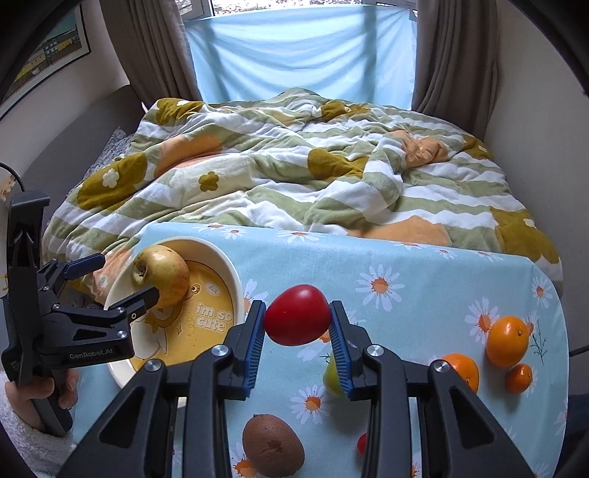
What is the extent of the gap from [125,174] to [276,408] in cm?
86.1

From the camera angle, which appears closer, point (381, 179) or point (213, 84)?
point (381, 179)

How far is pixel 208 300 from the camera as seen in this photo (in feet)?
0.777

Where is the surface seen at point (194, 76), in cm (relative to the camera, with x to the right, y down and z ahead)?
(-60.1, -104.9, 94.9)

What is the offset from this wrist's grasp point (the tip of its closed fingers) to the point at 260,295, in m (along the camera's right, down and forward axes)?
(-0.039, 0.012, 0.113)

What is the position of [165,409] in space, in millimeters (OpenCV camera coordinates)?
(-42, 52, 51)

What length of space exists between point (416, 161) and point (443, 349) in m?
0.630

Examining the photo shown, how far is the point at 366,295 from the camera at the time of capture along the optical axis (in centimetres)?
23.1

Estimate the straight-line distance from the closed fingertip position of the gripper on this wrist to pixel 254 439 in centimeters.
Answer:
12.1

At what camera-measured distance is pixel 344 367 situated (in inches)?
2.83

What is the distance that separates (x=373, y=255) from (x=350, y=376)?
0.207m

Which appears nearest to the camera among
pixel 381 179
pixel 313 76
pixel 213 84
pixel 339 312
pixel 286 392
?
pixel 339 312

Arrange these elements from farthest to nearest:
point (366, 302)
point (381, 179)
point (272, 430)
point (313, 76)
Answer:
point (313, 76) > point (381, 179) > point (366, 302) > point (272, 430)

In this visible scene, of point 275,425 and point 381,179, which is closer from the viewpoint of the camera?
point 275,425

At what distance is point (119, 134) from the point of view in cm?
89.1

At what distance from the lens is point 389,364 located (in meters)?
0.064

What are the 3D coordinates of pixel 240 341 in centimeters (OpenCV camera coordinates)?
(-2.1, 3.5, 8.1)

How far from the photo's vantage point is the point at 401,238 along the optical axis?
0.441 m

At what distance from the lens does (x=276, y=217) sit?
0.511 meters

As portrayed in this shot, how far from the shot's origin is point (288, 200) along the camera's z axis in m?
0.567

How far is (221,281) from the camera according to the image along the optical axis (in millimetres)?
246

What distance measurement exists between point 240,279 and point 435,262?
0.781 feet

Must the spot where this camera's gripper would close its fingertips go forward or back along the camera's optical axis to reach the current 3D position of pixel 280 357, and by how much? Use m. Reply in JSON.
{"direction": "forward", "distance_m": 0.074}

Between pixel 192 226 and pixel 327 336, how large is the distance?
0.827ft

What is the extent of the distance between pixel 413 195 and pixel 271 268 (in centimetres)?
51.1

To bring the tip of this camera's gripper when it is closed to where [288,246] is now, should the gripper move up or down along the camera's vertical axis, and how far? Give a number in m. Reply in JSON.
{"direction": "up", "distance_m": 0.043}

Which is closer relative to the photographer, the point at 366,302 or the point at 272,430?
the point at 272,430
